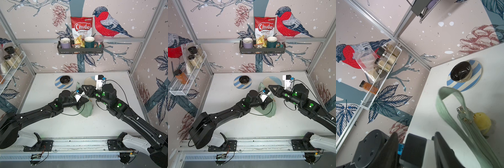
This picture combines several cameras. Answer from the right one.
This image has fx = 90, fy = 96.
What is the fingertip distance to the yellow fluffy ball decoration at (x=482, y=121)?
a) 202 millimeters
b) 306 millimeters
b)
